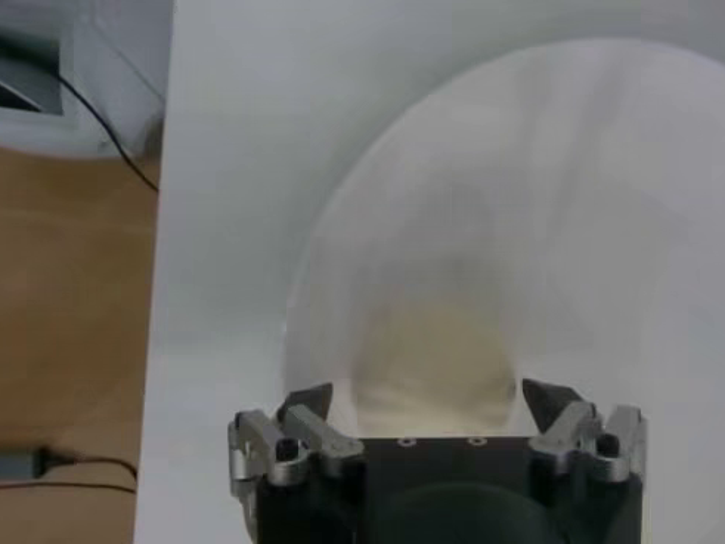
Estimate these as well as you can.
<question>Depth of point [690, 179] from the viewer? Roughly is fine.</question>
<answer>Estimated at 0.23 meters.</answer>
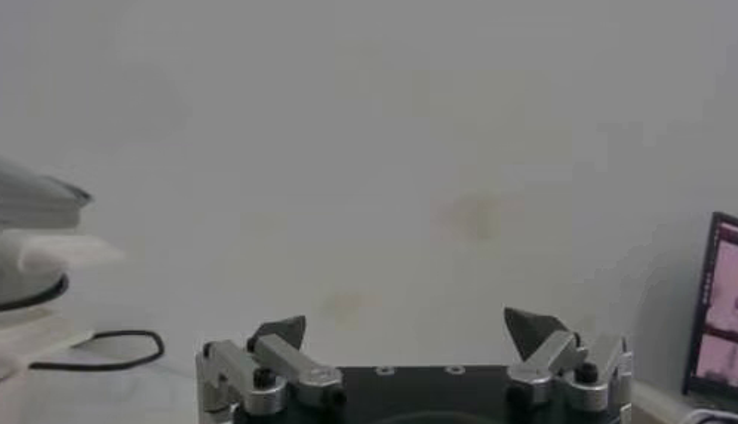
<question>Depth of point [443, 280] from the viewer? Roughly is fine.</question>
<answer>Estimated at 0.70 meters.</answer>
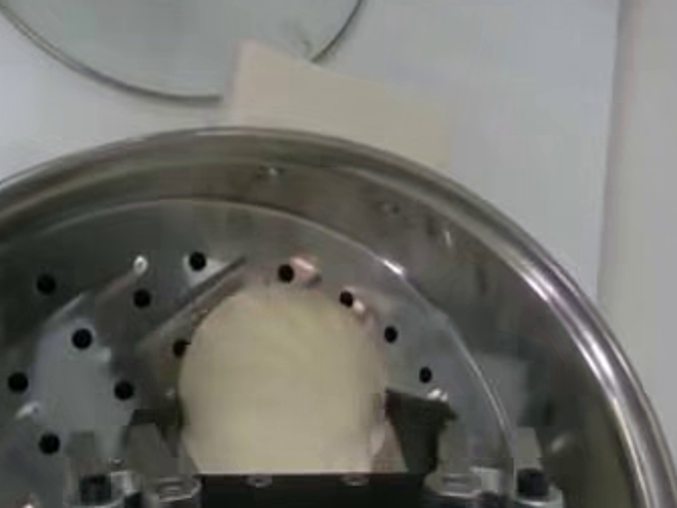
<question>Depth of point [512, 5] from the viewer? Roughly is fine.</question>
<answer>Estimated at 0.52 meters.</answer>
